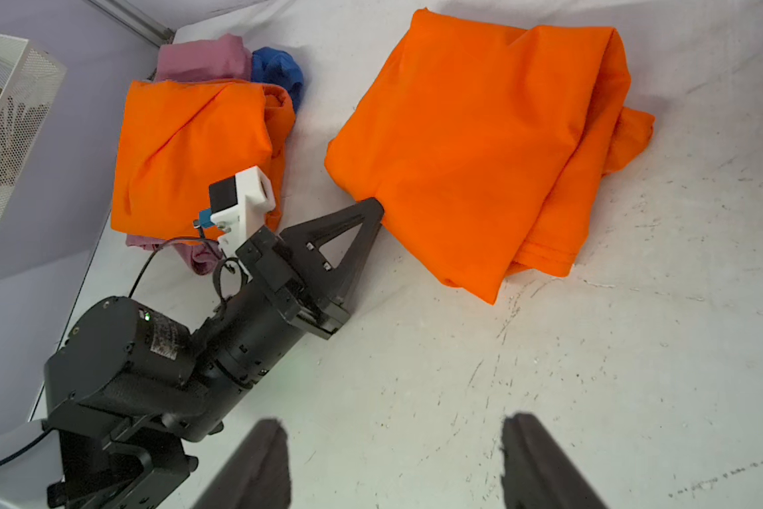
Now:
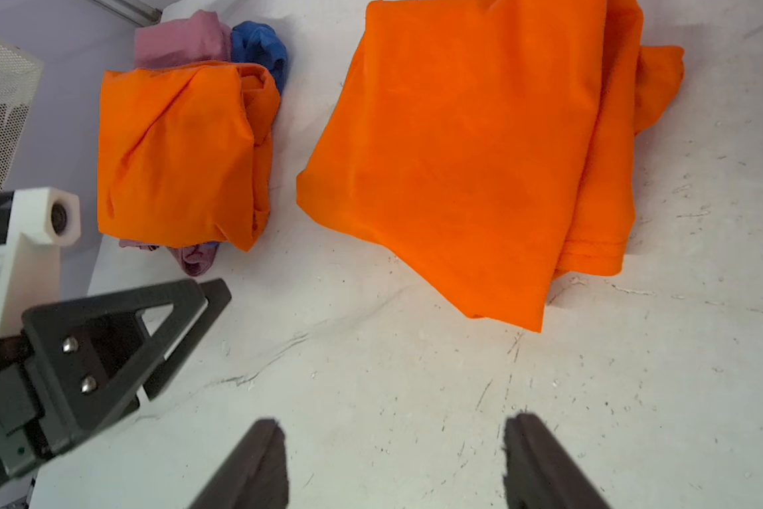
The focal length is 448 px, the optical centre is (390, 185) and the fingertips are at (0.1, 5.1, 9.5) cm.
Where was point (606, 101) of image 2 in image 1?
[586, 135]
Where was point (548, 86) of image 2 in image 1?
[542, 120]
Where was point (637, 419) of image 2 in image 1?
[602, 386]
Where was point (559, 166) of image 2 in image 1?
[539, 180]
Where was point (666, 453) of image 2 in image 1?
[623, 412]
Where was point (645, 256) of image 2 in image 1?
[610, 257]
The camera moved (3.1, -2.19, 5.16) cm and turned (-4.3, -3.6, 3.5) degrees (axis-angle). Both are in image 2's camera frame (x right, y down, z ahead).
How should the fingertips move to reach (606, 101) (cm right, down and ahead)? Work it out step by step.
In image 1: (586, 135)
Lens distortion: small, but non-square pixels can throw off triangulation
Depth ≈ 23.1 cm
Right of the camera ≈ 11.1 cm
Down from the camera ≈ -4.0 cm
Offset = (right, down, depth) - fingertips = (11.1, -4.0, 23.1) - (0.1, 5.1, 9.5) = (11.0, -9.1, 13.6) cm
Between the fingers? no
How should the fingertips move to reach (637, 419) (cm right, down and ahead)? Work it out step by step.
In image 1: (602, 386)
Lens distortion: small
Without the rotation = (602, 386) rotated by (4.3, 3.6, -3.5) degrees = (642, 339)
Parallax in y = 339 - 419 = -80 px
Pixels from centre = 339 - 185 = 154 px
Depth = (focal length * move down - pixels from centre * move ahead) / parallax = (448 * (-2.19) - 154 * 5.16) / (-80) = (-981.12 - 794.64) / (-80) = -1775.76 / (-80) = 22.2 cm
Right of the camera ≈ 12.3 cm
Down from the camera ≈ 10.8 cm
Offset = (right, down, depth) - fingertips = (12.3, 10.8, 22.2) - (0.1, 5.1, 9.5) = (12.2, 5.7, 12.7) cm
Between the fingers? no
